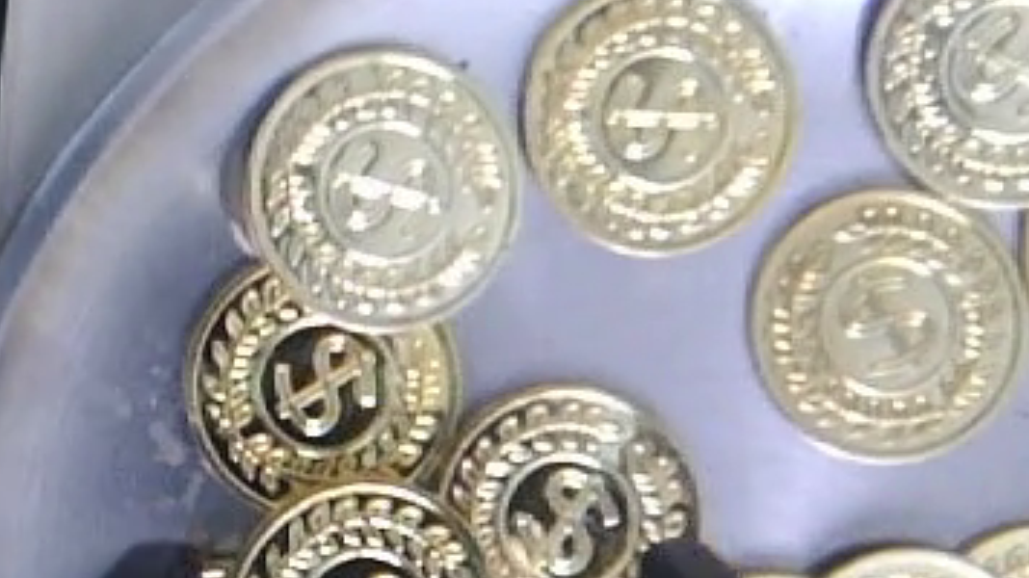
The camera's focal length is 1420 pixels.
### Which side of centre would the silver plate at (59,463) appear on in a copy of this photo wrongly mirrored left-to-right twice, left or right?
left

### Would taping a card over the left half of the image leave the gold coin at (888,319) mostly uncovered?
yes

### Suppose the planner flips the frame vertically. Which side, right or left, holds the silver plate at (59,463)?
left

### Should a centred tool travel away from or towards the left side of the frame to grab the gold coin at (888,319)?
away from

